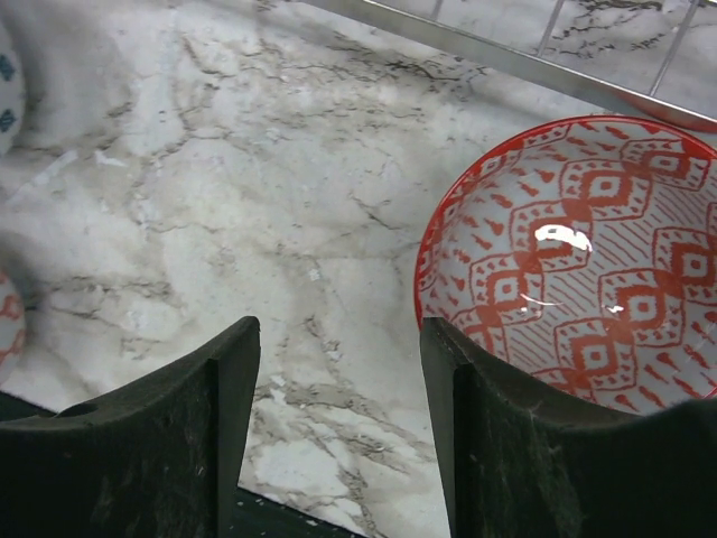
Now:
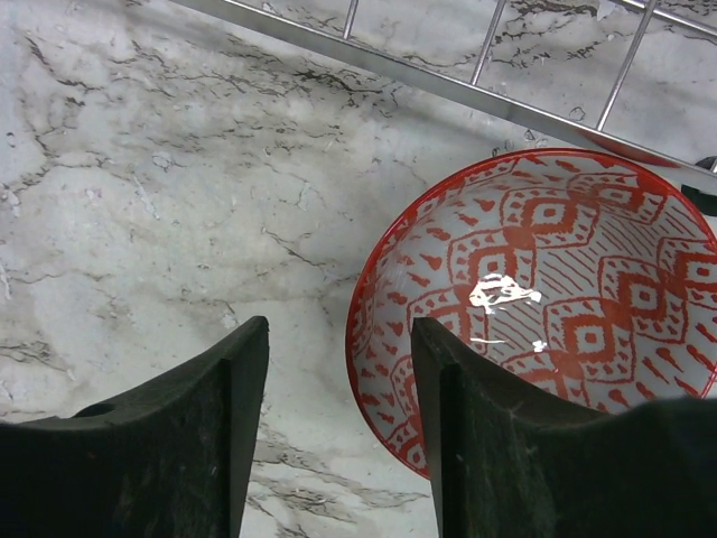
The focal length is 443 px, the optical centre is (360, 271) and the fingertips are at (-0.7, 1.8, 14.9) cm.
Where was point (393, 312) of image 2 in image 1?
[457, 268]
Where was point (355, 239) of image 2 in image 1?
[428, 207]
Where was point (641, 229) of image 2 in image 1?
[690, 196]
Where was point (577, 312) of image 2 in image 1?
[631, 282]
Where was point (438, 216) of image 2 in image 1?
[501, 182]
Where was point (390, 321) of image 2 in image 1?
[454, 275]
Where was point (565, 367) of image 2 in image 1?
[616, 333]
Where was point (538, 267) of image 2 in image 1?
[594, 239]
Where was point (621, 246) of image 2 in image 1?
[673, 216]
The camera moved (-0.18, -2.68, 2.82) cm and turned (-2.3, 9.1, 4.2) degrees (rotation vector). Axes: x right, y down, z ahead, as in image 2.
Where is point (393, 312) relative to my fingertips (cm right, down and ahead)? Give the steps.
Match in image 1: (457, 268)
Lens distortion: small
Without the rotation = (457, 268) rotated by (2.3, -9.1, -4.2) degrees = (384, 246)
Disparity in y = 246 − 312 = -66 px
Pixels from centre = 246 − 271 = -25 px
Depth = (focal length × move down − pixels from centre × move ahead) ÷ disparity = (443 × (-2.68) − (-25) × 2.82) ÷ (-66) = (-1187.24 − (-70.5)) ÷ (-66) = -1116.74 ÷ (-66) = 16.9 cm
Right of the camera = (x − centre x) × depth ÷ focal length = (393 − 360) × 16.9 ÷ 443 = 1.3 cm
Down from the camera = (y − centre y) × depth ÷ focal length = (312 − 271) × 16.9 ÷ 443 = 1.6 cm
From the fingertips = (right, down, depth) − fingertips = (1.3, 1.6, 16.9) − (-0.7, 1.8, 14.9) = (2.0, -0.2, 2.0) cm
Between the fingers? maybe
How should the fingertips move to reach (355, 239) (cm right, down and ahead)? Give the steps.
Match in image 1: (428, 207)
Lens distortion: small
Without the rotation = (428, 207) rotated by (2.3, -9.1, -4.2) degrees = (352, 187)
Disparity in y = 187 − 239 = -52 px
Pixels from centre = 187 − 271 = -84 px
Depth = (focal length × move down − pixels from centre × move ahead) ÷ disparity = (443 × (-2.68) − (-84) × 2.82) ÷ (-52) = (-1187.24 − (-236.88)) ÷ (-52) = -950.36 ÷ (-52) = 18.3 cm
Right of the camera = (x − centre x) × depth ÷ focal length = (355 − 360) × 18.3 ÷ 443 = -0.2 cm
Down from the camera = (y − centre y) × depth ÷ focal length = (239 − 271) × 18.3 ÷ 443 = -1.3 cm
From the fingertips = (right, down, depth) − fingertips = (-0.2, -1.3, 18.3) − (-0.7, 1.8, 14.9) = (0.5, -3.1, 3.4) cm
Between the fingers? no
